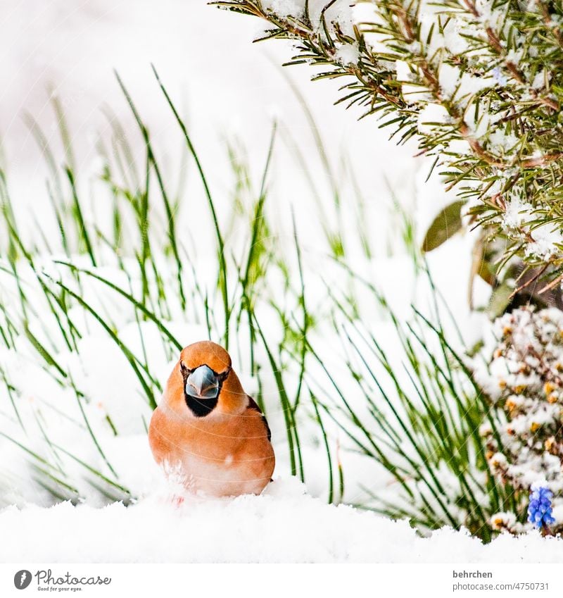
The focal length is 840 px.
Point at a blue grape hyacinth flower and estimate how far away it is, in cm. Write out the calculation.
Pixel: (540, 507)
Endpoints: (540, 486), (540, 528)
Size in pixels = 528 − 486 = 42 px
Physical size ≈ 2.8 cm
Distance = focal length × physical size ÷ size in pixels = 840 × 2.8 ÷ 42 = 56.0 cm
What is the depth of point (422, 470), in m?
0.566
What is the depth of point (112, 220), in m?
0.581
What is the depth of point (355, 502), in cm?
56.4
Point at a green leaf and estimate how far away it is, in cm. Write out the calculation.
Pixel: (443, 226)
Endpoints: (424, 251), (463, 201)
Size in pixels = √((463 − 424)² + (251 − 201)²) = 63 px
Physical size ≈ 4.2 cm
Distance = focal length × physical size ÷ size in pixels = 840 × 4.2 ÷ 63 = 56.0 cm
